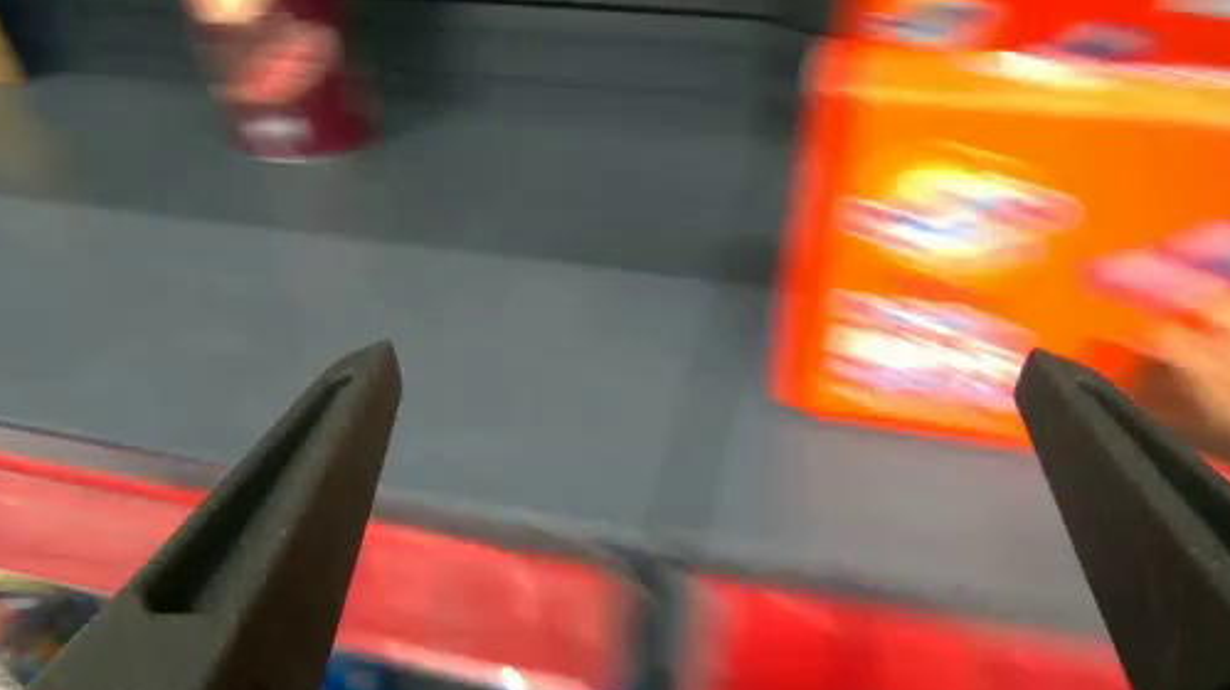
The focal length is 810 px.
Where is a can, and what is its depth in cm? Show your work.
Location: (277, 65)
Edges: (210, 63), (343, 36)
Apparent size = sqrt((343 - 210)^2 + (63 - 36)^2) = 136 px
Physical size ≈ 6.0 cm
Depth = focal length * physical size / apparent size = 810 * 6.0 / 136 = 35.7 cm
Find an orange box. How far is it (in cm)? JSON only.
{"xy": [1105, 247], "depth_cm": 18.9}
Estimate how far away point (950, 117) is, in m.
0.176
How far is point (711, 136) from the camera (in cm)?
40.2
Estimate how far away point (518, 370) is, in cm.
25.9
